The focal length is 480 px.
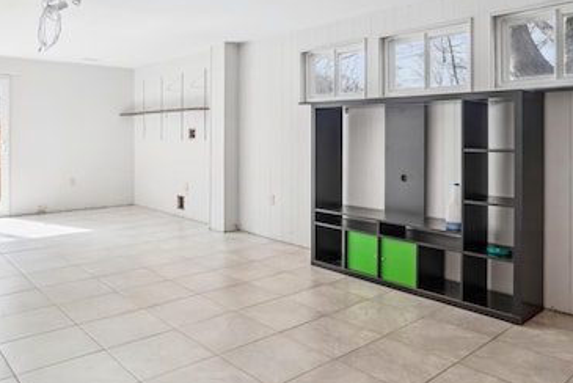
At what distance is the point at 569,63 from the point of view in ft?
11.6

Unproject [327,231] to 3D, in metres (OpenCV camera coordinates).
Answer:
(0.42, 0.40, 5.08)

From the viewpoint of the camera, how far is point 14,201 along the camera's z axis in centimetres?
766

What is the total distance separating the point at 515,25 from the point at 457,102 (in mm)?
751

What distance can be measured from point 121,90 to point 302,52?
15.0ft

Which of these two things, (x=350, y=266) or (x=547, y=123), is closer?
(x=547, y=123)

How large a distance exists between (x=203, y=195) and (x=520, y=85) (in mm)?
4757

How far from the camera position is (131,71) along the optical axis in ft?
28.6

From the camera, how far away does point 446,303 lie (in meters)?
3.93

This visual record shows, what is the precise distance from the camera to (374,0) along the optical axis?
428cm

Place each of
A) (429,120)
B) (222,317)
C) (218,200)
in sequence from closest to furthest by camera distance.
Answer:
(222,317) < (429,120) < (218,200)

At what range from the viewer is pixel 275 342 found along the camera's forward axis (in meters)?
3.20

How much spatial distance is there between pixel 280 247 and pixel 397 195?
1.73 m

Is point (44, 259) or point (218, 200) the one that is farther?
point (218, 200)

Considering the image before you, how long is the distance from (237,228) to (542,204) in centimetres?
389

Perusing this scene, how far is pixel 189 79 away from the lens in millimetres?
7313

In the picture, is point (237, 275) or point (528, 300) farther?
point (237, 275)

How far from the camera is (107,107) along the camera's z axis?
8496 millimetres

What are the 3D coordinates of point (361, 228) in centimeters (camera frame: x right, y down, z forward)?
(71, 33, 464)

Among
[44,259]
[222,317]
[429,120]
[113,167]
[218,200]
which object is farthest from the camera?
[113,167]

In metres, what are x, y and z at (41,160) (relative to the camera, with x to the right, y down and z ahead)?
(-4.07, -0.52, 7.85)

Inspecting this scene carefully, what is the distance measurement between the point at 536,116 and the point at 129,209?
6.78m

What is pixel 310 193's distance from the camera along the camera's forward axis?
17.9 feet
